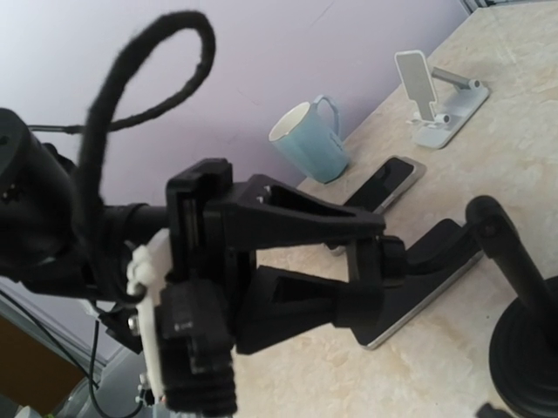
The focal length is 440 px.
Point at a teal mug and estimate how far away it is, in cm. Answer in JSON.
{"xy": [309, 139], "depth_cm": 63.2}
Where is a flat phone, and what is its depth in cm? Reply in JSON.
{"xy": [384, 187], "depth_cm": 54.5}
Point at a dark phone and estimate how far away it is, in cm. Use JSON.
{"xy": [427, 292], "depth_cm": 38.4}
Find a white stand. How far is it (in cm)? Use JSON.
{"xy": [427, 96], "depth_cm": 52.0}
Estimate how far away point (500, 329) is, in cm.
29.9
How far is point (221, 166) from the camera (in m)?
0.240
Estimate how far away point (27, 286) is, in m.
0.242
